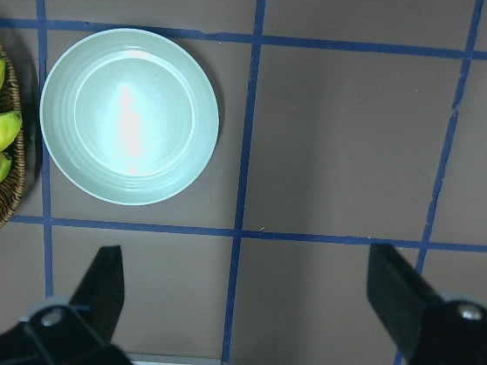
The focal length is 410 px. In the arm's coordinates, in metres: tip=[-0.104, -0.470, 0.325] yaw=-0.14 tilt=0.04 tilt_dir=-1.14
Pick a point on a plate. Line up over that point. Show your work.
Plate: at (130, 109)
Spot straight below the gripper: (226, 121)
Error right in the picture ≈ -0.109 m
Error up in the picture ≈ 0.017 m
Picture right, in the arm's axes = (cos(yaw), sin(yaw)) = (cos(-0.14), sin(-0.14)) = (0.990, -0.140)
Picture up, in the arm's axes = (-sin(yaw), cos(yaw)) = (0.140, 0.990)
Move = error right × picture right + error up × picture up = -0.109 × (0.990, -0.140) + 0.017 × (0.140, 0.990) = (-0.106, 0.032) m
Target = tip + move = (-0.104, -0.470) + (-0.106, 0.032) = (-0.210, -0.438) m
Distance to move = √((-0.106)² + 0.032²) = 0.111 m
Lined up already (within 0.02 m)? 0.111 ≥ 0.02, so no
